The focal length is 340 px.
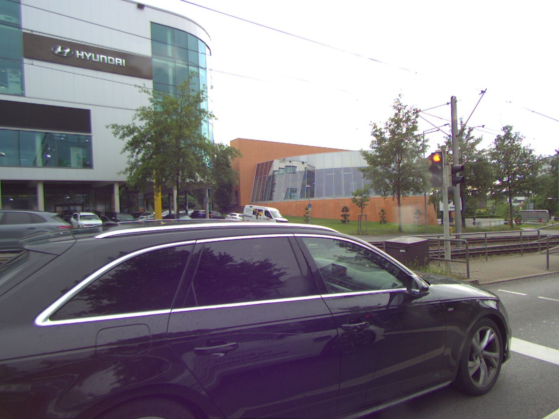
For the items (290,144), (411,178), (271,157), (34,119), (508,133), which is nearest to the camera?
(34,119)

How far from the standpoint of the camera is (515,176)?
48993 millimetres

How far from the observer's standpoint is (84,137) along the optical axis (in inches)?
1193

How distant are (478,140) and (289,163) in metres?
27.1

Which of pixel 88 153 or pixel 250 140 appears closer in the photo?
pixel 88 153

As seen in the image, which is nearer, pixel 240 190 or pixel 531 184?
pixel 531 184

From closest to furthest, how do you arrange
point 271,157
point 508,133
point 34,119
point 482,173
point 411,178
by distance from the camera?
point 34,119
point 411,178
point 482,173
point 508,133
point 271,157

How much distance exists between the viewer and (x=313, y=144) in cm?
7487

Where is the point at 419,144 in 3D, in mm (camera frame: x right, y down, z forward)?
(14726, -6574, 36655)

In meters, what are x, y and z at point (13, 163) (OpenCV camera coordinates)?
(-21.63, -3.59, 27.39)

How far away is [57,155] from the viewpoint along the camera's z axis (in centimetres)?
2919

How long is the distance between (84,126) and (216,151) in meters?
14.3

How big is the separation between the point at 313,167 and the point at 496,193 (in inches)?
1046

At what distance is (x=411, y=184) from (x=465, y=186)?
1212 centimetres

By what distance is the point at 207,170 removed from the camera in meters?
26.6

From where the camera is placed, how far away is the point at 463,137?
43553mm

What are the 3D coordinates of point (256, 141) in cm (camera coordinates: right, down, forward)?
(-441, -1240, 6566)

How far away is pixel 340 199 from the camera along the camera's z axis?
176 feet

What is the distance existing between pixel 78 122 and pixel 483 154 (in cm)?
4611

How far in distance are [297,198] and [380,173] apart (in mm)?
21143

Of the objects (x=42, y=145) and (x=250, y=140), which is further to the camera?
(x=250, y=140)

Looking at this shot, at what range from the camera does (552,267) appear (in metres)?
9.87

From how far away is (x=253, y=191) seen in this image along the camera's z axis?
2553 inches
